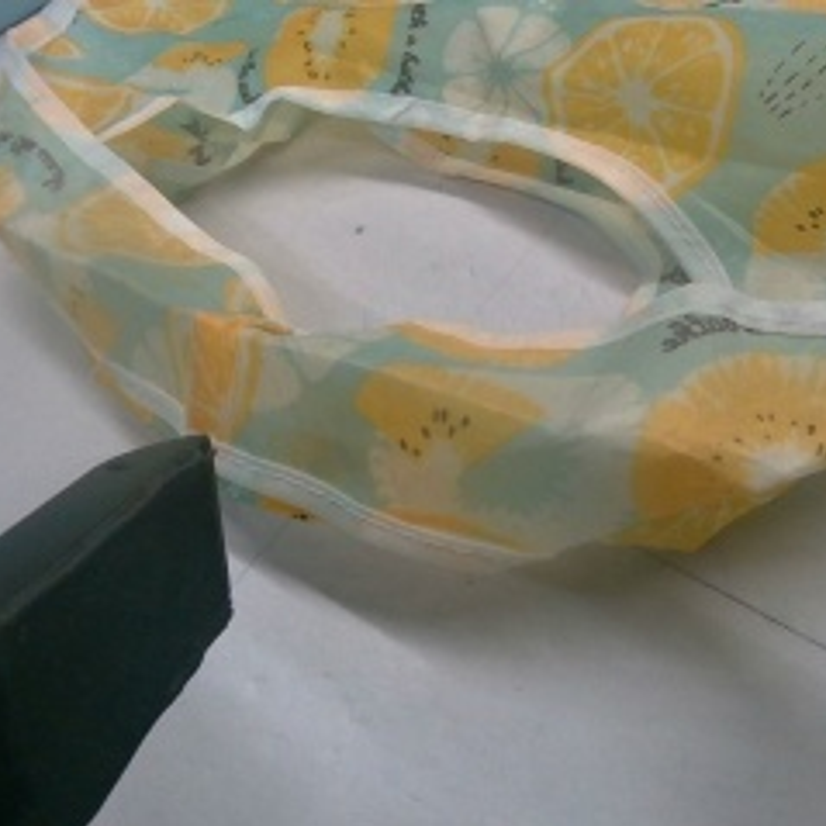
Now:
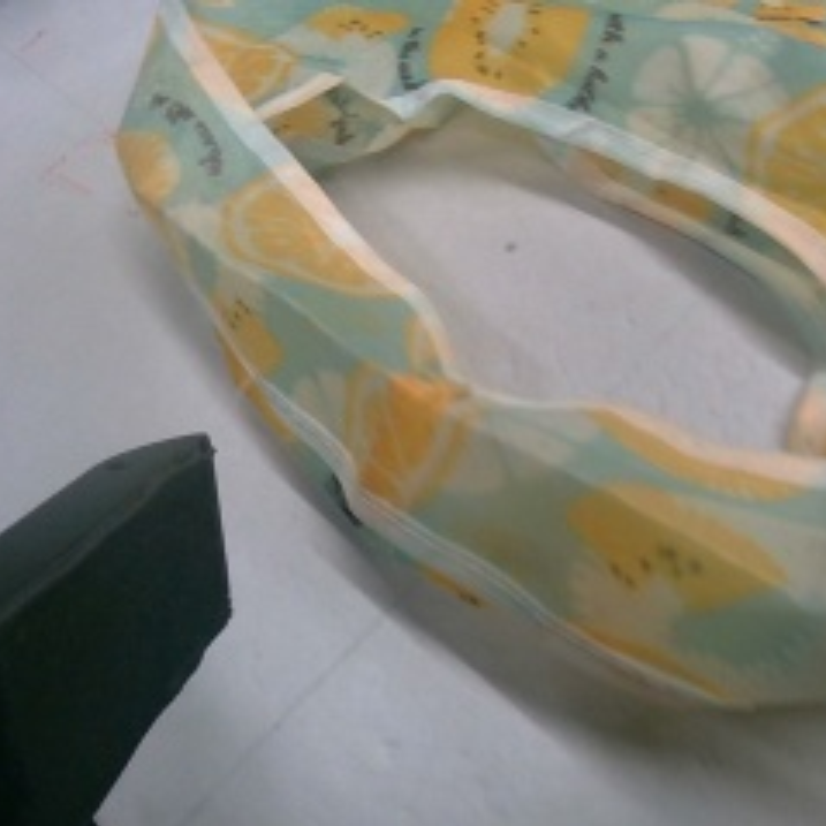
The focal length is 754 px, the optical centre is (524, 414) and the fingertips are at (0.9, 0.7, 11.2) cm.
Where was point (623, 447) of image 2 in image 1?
[412, 342]
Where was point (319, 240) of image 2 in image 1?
[154, 230]
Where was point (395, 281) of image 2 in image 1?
[223, 253]
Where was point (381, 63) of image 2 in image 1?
[222, 86]
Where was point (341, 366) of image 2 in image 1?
[157, 319]
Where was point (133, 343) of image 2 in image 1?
[9, 369]
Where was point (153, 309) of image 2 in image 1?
[27, 335]
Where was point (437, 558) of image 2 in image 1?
[262, 480]
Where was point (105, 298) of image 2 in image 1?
out of view
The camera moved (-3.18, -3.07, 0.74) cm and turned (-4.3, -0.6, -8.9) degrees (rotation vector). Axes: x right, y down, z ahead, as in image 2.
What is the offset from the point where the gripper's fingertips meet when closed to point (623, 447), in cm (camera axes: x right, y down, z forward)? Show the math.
In image 1: (412, 342)
Lens distortion: small
With the camera's turn undone = (412, 342) rotated by (4.3, 0.6, 8.9) degrees = (436, 269)
Disparity in x = 436 − 623 = -187 px
Pixels from centre = 436 − 524 = -88 px
Depth = (focal length × move right − pixels from centre × move ahead) ÷ disparity = (754 × (-3.18) − (-88) × 0.74) ÷ (-187) = (-2397.72 − (-65.12)) ÷ (-187) = -2332.6 ÷ (-187) = 12.5 cm
Right of the camera = (x − centre x) × depth ÷ focal length = (623 − 524) × 12.5 ÷ 754 = 1.6 cm
Down from the camera = (y − centre y) × depth ÷ focal length = (447 − 414) × 12.5 ÷ 754 = 0.5 cm
From the fingertips = (right, down, depth) − fingertips = (1.6, 0.5, 12.5) − (0.9, 0.7, 11.2) = (0.7, -0.2, 1.3) cm
Between the fingers? maybe
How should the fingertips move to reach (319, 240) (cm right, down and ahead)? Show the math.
In image 1: (154, 230)
Lens distortion: small
With the camera's turn undone = (154, 230) rotated by (4.3, 0.6, 8.9) degrees = (193, 114)
Disparity in x = 193 − 319 = -126 px
Pixels from centre = 193 − 524 = -331 px
Depth = (focal length × move right − pixels from centre × move ahead) ÷ disparity = (754 × (-3.18) − (-331) × 0.74) ÷ (-126) = (-2397.72 − (-244.94)) ÷ (-126) = -2152.78 ÷ (-126) = 17.1 cm
Right of the camera = (x − centre x) × depth ÷ focal length = (319 − 524) × 17.1 ÷ 754 = -4.6 cm
Down from the camera = (y − centre y) × depth ÷ focal length = (240 − 414) × 17.1 ÷ 754 = -3.9 cm
From the fingertips = (right, down, depth) − fingertips = (-4.6, -3.9, 17.1) − (0.9, 0.7, 11.2) = (-5.5, -4.6, 5.9) cm
Between the fingers? no
